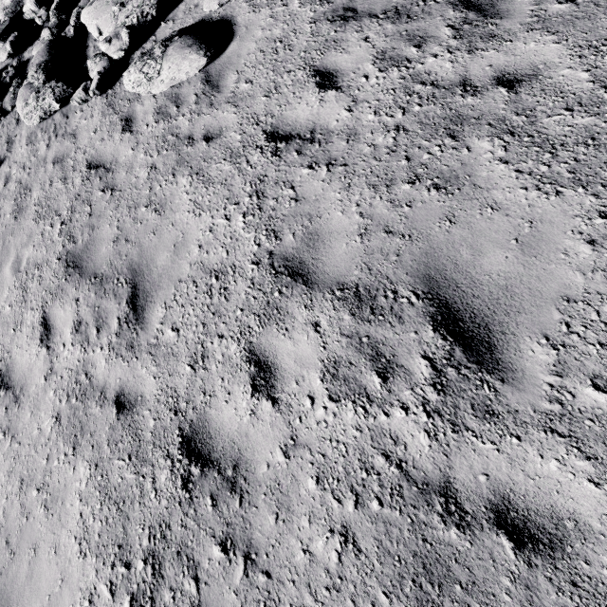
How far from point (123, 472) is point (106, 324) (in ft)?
6.85

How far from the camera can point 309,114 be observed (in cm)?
426

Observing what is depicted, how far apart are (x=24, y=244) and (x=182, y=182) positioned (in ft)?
12.8

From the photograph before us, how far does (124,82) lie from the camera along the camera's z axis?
6.16 m

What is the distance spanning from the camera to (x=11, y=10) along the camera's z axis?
900 centimetres

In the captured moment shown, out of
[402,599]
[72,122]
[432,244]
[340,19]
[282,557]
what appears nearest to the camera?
[402,599]

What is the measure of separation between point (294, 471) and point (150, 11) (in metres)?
9.25

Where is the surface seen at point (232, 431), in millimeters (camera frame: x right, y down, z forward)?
(-720, 1300, 3092)

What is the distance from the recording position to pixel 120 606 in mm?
2812

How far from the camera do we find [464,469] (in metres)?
2.25

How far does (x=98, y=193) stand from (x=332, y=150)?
4522mm

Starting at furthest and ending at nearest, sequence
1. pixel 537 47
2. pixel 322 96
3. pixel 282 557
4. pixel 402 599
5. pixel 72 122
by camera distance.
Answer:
pixel 72 122 > pixel 322 96 > pixel 537 47 > pixel 282 557 > pixel 402 599

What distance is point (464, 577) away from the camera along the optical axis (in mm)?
2035

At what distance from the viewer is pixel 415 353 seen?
264 cm

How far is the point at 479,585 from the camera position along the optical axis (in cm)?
199

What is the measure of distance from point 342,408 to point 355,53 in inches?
186

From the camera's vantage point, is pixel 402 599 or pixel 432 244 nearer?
pixel 402 599

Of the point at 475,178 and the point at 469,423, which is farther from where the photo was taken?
the point at 475,178

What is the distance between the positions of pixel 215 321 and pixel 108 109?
597 cm

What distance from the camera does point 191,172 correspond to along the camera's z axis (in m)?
4.84

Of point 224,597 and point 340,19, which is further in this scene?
point 340,19

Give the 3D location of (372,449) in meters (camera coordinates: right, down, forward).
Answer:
(0.57, 1.22, 2.54)

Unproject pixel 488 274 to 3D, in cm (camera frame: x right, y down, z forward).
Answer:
(162, -25, 265)
